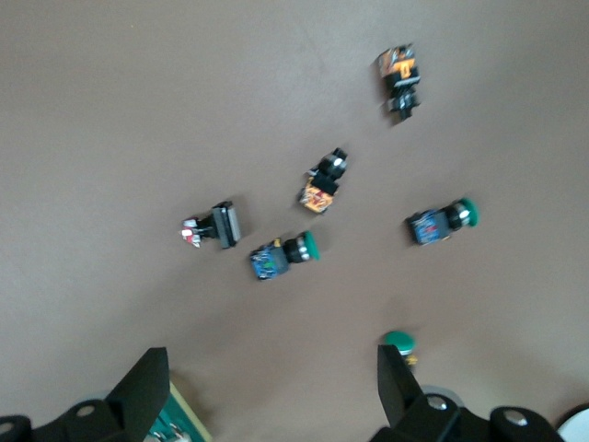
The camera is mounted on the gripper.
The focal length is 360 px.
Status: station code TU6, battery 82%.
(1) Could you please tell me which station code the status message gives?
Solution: The station code is TU6.
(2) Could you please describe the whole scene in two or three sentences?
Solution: Several small parts that look like push-button or selector switches are scattered on a plain greyish surface, some with green caps and some with black tops. Two black gripper fingers reach in from the bottom edge. Part of a green, box-like object with a pale yellowish rim shows at the lower left.
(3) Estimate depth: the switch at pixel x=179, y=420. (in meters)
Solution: 0.440
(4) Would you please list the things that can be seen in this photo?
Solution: There are several small switch-like parts, two black gripper fingers, part of a green box-like object and part of a white rounded object on a greyish surface.
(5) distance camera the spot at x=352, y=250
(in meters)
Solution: 0.453
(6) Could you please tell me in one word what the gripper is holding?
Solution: Nothing
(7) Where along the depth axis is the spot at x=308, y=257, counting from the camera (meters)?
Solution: 0.419
